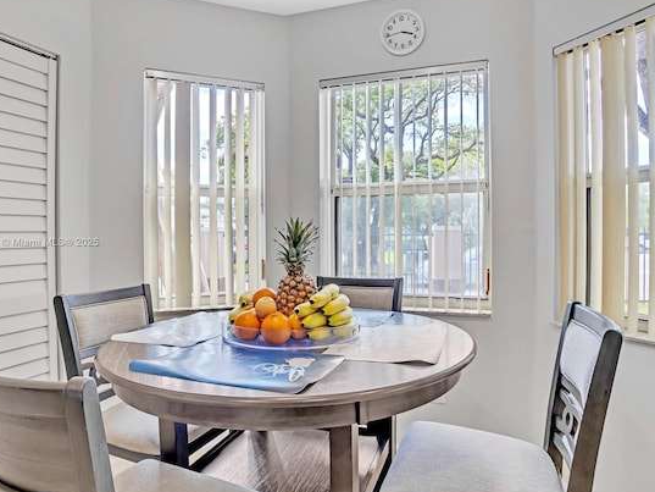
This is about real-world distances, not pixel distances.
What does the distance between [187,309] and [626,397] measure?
2251 millimetres

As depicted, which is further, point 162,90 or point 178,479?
point 162,90

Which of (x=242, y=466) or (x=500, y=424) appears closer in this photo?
(x=242, y=466)

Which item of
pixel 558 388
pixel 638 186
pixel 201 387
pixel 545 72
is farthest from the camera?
pixel 545 72

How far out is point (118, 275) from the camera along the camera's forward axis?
2.56 meters

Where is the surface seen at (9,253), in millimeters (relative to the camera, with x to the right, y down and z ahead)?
(-1469, 33, 2093)

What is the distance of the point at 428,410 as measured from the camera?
2.60 meters

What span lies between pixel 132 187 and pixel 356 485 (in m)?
2.06

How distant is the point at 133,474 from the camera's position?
122 centimetres

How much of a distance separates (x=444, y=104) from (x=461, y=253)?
2.82 ft

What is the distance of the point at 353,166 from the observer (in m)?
2.77

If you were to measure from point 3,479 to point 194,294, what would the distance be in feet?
5.99

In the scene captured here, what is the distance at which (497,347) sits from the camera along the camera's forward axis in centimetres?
247

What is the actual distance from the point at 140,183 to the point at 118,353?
1458 mm

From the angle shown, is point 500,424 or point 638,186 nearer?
point 638,186

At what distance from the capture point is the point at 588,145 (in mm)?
2062

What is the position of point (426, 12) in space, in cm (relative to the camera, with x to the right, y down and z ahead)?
(57, -135, 258)

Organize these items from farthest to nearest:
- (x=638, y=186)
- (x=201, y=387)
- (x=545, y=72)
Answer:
(x=545, y=72)
(x=638, y=186)
(x=201, y=387)

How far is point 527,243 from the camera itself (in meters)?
2.39

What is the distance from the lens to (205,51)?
8.95 ft

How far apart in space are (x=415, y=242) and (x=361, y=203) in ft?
1.35

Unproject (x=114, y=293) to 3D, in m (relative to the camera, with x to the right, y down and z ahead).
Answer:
(-0.90, 0.20, 1.91)

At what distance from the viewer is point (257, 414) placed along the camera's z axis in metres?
1.01
